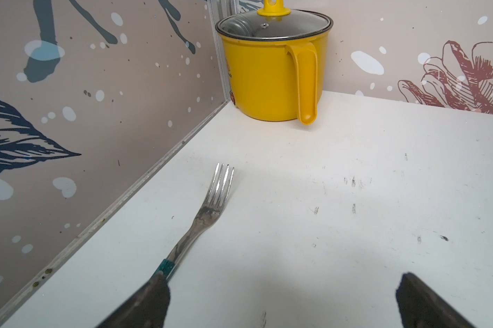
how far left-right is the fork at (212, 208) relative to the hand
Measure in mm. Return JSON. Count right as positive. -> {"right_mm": -73}
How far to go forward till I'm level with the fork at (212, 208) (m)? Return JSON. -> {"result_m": 0.134}
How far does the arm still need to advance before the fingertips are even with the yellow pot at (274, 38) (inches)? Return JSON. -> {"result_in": 9.9}
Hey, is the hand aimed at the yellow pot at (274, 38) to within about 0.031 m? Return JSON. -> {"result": false}
